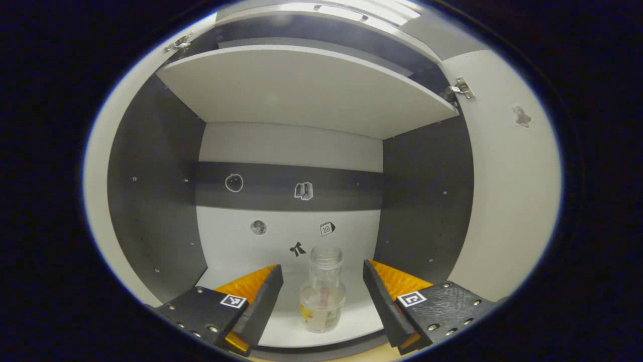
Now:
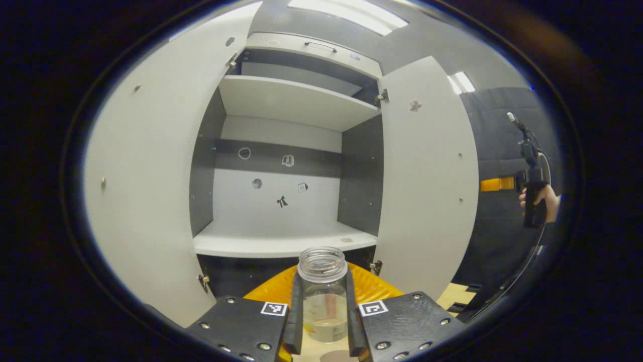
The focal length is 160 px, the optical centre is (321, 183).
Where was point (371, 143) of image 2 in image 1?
[440, 165]
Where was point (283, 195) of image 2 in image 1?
[299, 241]
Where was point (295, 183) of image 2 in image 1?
[315, 224]
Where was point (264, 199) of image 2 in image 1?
[271, 250]
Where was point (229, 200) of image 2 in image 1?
[223, 250]
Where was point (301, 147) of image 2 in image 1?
[323, 166]
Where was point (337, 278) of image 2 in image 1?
on the gripper
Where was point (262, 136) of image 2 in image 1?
[260, 153]
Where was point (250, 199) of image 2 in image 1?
[251, 250]
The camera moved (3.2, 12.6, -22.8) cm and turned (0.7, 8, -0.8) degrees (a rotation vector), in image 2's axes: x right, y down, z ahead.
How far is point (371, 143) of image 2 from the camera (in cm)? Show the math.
Match in image 1: (440, 165)
Lens distortion: too large to triangulate
Estimated depth ≈ 52.6 cm
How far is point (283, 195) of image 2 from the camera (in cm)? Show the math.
Match in image 1: (299, 241)
Lens distortion: too large to triangulate
Estimated depth ≈ 60.3 cm
